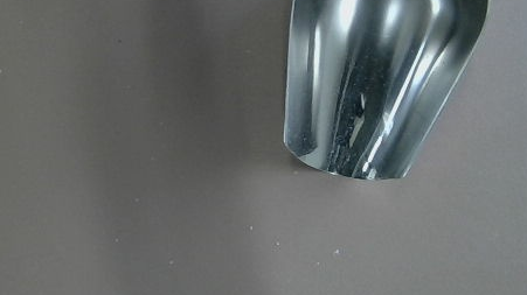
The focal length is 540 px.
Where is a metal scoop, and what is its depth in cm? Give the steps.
Pixel: (390, 4)
Endpoints: (295, 0), (481, 25)
Apparent span = √((481 − 295)² + (25 − 0)²) = 188 px
Physical span ≈ 9.5 cm
Depth = focal length × physical span / apparent span = 540 × 9.5 / 188 = 27.3 cm
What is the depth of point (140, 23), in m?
0.33
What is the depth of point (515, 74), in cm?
31.0
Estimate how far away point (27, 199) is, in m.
0.34
